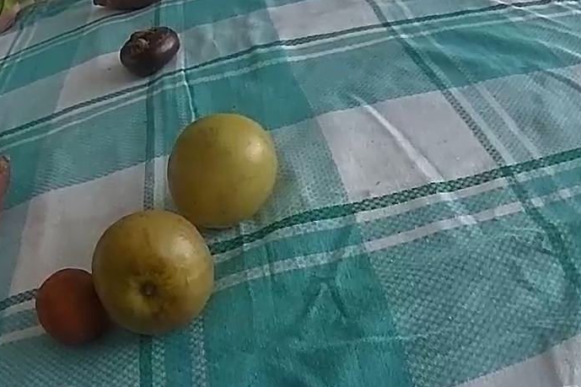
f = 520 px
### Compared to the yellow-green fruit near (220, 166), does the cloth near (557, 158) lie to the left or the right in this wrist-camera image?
right

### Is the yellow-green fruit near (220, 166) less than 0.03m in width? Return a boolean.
false

